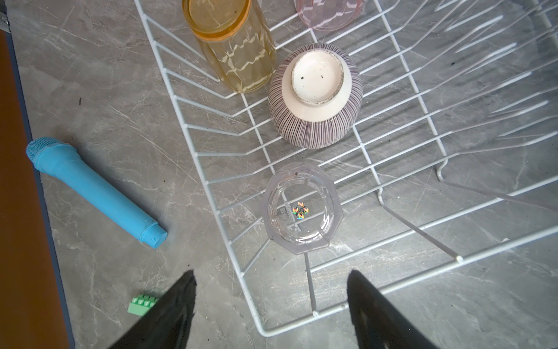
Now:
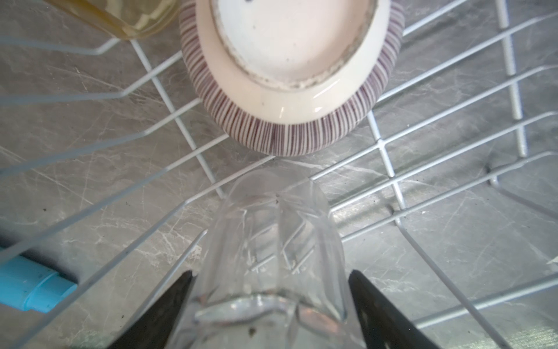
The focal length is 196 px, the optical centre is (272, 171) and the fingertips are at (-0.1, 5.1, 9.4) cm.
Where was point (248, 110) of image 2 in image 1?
[297, 115]
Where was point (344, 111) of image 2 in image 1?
[337, 119]
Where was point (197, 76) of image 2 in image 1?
[277, 104]
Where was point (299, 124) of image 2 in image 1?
[317, 122]
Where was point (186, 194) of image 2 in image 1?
[248, 174]
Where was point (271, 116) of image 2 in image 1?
[306, 118]
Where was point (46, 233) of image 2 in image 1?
[159, 196]
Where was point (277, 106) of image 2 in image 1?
[309, 113]
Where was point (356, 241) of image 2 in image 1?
[355, 214]
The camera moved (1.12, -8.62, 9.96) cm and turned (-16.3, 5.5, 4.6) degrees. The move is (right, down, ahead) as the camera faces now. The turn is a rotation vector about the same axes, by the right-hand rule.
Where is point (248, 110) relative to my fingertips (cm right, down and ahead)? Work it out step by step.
Same point in image 1: (297, 115)
Lens distortion: small, but non-square pixels can throw off triangulation
Depth ≈ 8.0 cm
Right of the camera ≈ -1.0 cm
Down from the camera ≈ -2.3 cm
Offset = (right, down, depth) − fingertips = (-1.0, -2.3, 8.0) − (-0.1, 5.1, 9.4) = (-0.9, -7.4, -1.4) cm
Between the fingers? no
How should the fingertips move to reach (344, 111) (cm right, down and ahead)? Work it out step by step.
Same point in image 1: (337, 119)
Lens distortion: small
Without the rotation = (337, 119) rotated by (16.3, -5.5, -4.6) degrees = (316, 50)
Shift in y = 50 − 111 = -61 px
Pixels from centre = 50 − 171 = -121 px
Depth = (focal length × move down − pixels from centre × move ahead) / shift = (196 × (-8.62) − (-121) × 9.96) / (-61) = (-1689.52 − (-1205.16)) / (-61) = -484.36 / (-61) = 7.9 cm
Right of the camera = (x − centre x) × depth / focal length = (344 − 272) × 7.9 / 196 = 2.9 cm
Down from the camera = (y − centre y) × depth / focal length = (111 − 171) × 7.9 / 196 = -2.4 cm
Offset = (right, down, depth) − fingertips = (2.9, -2.4, 7.9) − (-0.1, 5.1, 9.4) = (3.0, -7.5, -1.5) cm
Between the fingers? no
